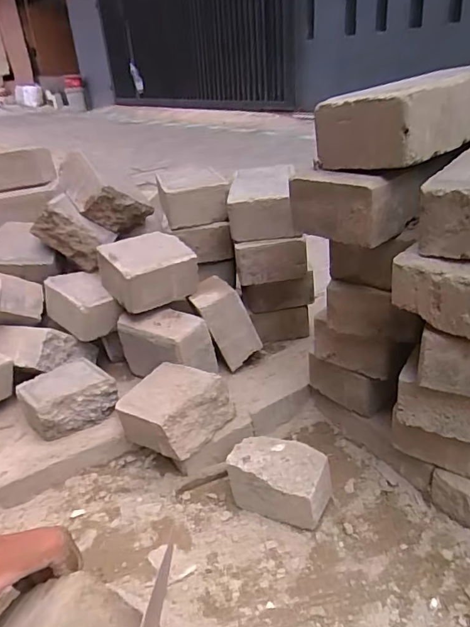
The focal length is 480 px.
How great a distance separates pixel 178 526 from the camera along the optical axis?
22.33 inches

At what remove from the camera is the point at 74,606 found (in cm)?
29.7

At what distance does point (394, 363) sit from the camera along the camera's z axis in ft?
1.811

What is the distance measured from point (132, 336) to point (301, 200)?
13.27 inches

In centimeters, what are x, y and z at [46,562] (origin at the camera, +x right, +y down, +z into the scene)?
(-12.4, 16.4, 31.1)

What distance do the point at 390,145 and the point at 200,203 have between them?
39.4cm

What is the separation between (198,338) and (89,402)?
17.1cm

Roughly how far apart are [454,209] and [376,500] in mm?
355

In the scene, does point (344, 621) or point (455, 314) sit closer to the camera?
point (455, 314)

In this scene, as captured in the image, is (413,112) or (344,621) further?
(344,621)

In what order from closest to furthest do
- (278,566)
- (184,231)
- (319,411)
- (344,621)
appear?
1. (344,621)
2. (278,566)
3. (319,411)
4. (184,231)

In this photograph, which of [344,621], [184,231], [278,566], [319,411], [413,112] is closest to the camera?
[413,112]

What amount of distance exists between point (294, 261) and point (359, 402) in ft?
0.729

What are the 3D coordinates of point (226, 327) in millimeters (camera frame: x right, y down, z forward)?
(-12, 21, 688)

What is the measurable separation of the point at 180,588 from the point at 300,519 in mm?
150

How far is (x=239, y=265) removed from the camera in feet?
2.316

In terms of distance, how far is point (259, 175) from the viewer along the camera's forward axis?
79.4 cm

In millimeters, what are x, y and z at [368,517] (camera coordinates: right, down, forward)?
(156, 237, 540)

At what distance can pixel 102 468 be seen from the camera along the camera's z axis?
65.2 centimetres

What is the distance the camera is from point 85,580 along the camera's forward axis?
30.9 centimetres

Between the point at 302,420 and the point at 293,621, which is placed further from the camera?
the point at 302,420

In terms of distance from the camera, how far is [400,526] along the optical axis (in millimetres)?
524

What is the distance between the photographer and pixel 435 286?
0.404m
